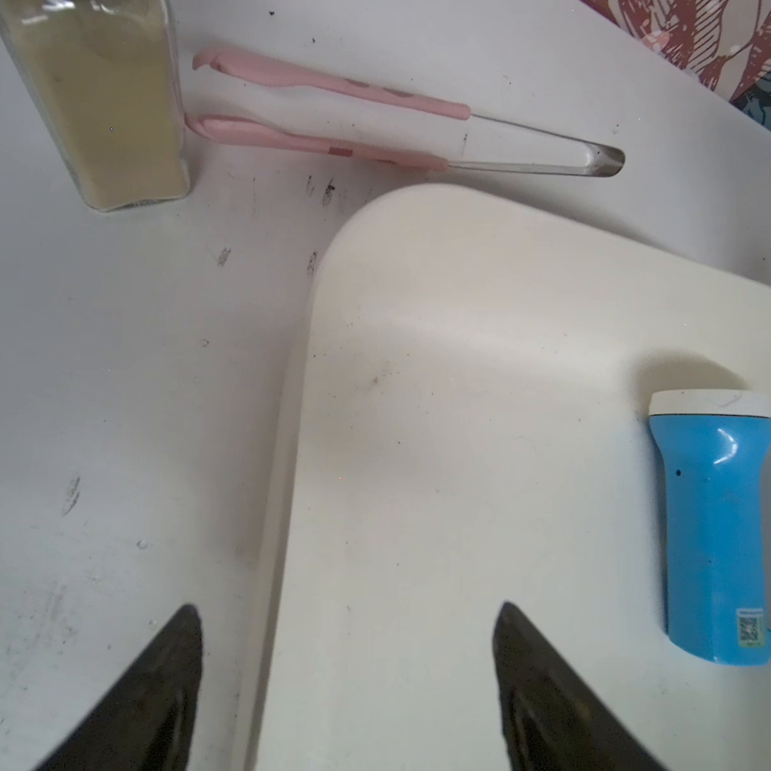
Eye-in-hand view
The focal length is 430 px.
Question: how far do the fingers have to go forward to get to the blue flashlight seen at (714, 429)
[inches]
Answer: 4.2 inches

Question: Would the gripper have to move left or right to meet the blue flashlight?
Answer: Right

